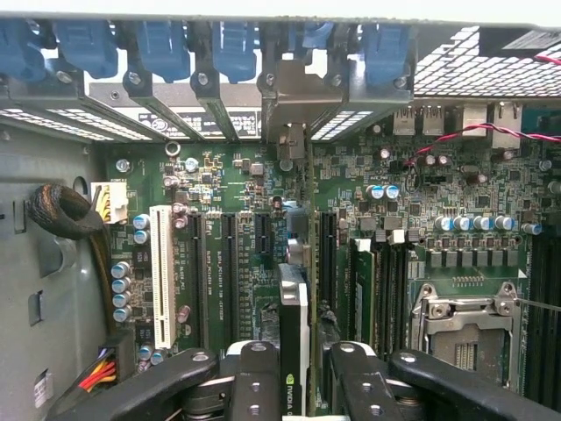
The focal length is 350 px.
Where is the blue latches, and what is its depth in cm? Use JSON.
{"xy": [232, 44], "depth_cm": 9.1}
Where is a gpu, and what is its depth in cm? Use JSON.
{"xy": [296, 330], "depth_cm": 12.5}
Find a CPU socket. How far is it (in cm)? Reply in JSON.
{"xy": [470, 330], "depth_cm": 22.8}
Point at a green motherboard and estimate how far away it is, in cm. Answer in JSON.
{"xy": [236, 184], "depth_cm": 21.5}
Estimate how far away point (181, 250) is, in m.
0.216
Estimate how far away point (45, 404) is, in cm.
16.1
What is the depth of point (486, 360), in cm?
23.1
